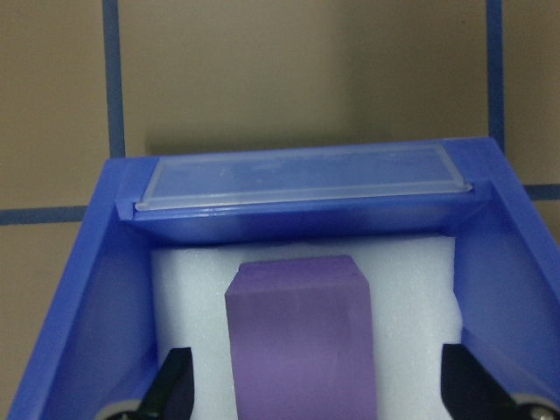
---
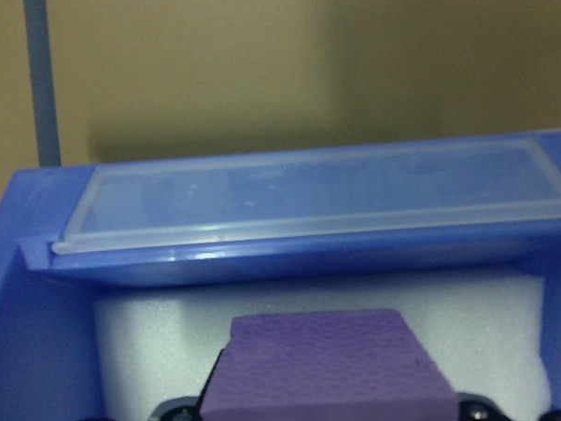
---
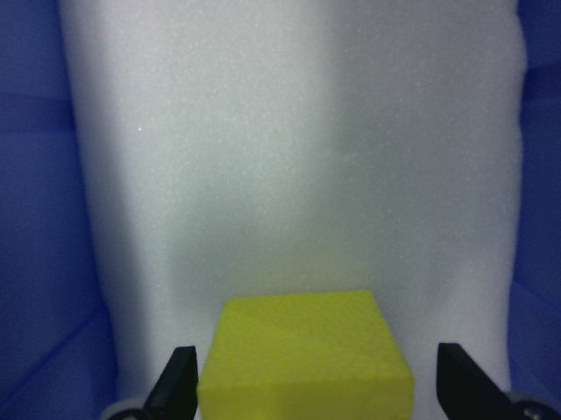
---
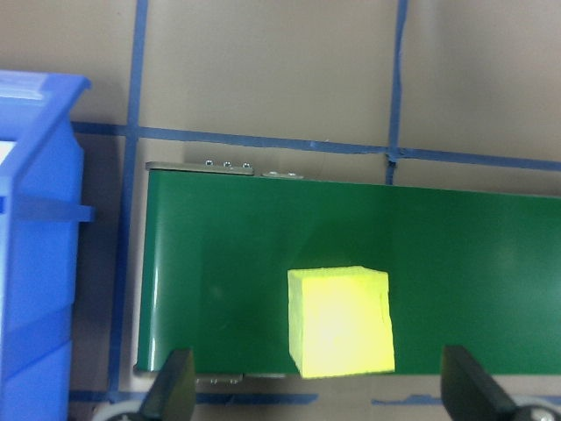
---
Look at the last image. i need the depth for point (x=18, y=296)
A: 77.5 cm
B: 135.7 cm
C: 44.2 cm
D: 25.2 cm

D: 25.2 cm

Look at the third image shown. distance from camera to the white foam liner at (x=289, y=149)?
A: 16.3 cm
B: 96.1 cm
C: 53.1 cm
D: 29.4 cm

A: 16.3 cm

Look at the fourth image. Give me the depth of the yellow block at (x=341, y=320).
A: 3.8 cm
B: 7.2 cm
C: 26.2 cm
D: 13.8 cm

C: 26.2 cm

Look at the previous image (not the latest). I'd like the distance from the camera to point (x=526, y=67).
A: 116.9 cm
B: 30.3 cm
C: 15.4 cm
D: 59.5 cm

C: 15.4 cm

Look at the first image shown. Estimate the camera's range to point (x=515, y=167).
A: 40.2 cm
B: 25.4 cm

B: 25.4 cm

